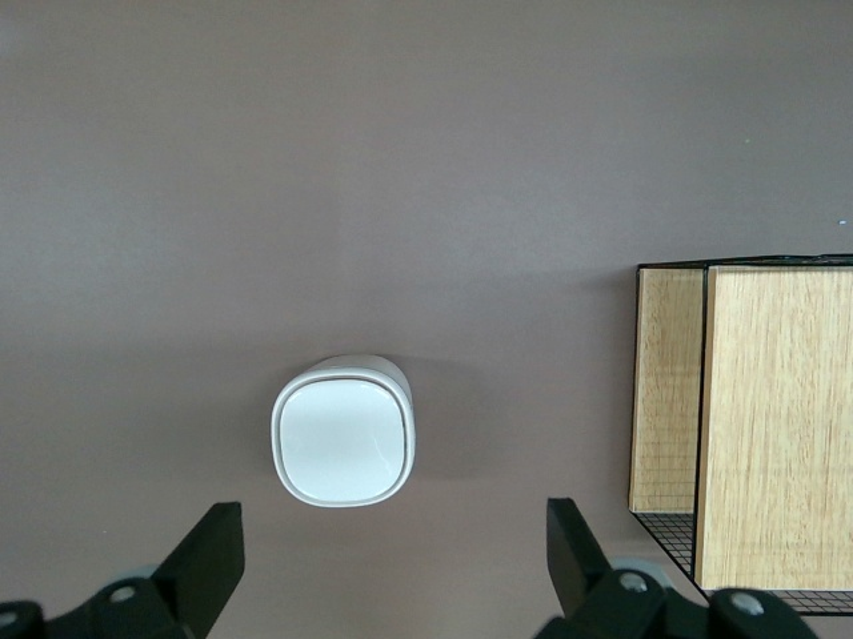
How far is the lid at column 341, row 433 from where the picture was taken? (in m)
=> 0.474 metres
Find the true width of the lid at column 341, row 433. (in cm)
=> 12.1 centimetres
